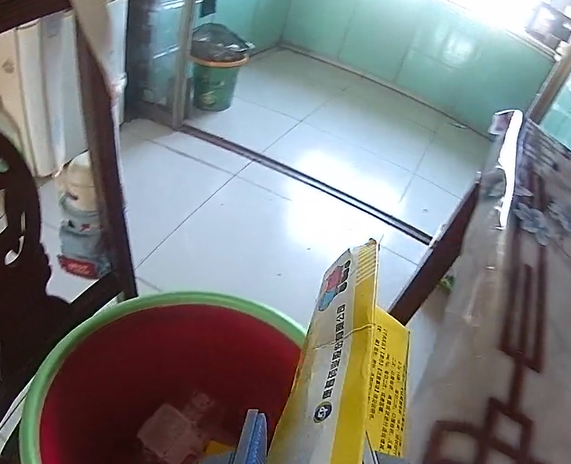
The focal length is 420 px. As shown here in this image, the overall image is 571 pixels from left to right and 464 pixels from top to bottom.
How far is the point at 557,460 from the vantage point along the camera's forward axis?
8.22 inches

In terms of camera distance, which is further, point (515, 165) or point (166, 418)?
point (515, 165)

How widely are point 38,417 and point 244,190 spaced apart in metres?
1.316

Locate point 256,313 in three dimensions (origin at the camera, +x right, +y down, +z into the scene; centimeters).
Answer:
(-2.5, 6.7, 34.1)

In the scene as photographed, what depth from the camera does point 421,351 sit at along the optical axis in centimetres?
115.2

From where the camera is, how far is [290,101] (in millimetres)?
2130

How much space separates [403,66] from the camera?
2.502m

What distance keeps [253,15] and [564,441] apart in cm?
252.7

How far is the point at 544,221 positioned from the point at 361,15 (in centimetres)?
243.7

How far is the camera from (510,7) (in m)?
2.101

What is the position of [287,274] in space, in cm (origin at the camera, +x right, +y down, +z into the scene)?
(0.7, 12.9, 127.0)

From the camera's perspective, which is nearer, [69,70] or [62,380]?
[62,380]

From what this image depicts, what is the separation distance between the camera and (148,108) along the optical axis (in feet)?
5.773

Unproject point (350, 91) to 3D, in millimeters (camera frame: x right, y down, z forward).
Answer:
(376, -866, 2414)

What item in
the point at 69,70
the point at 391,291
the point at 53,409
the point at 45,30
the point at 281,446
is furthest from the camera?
the point at 391,291

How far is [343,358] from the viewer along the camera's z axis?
11.3cm

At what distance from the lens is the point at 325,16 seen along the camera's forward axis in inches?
98.92

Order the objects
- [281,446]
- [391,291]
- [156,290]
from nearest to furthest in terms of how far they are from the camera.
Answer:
[281,446], [156,290], [391,291]

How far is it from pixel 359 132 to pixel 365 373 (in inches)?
80.24

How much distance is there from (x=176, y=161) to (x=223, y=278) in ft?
2.003

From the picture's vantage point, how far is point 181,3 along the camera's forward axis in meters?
1.408

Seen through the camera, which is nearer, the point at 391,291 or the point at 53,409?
the point at 53,409

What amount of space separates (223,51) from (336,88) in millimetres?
873
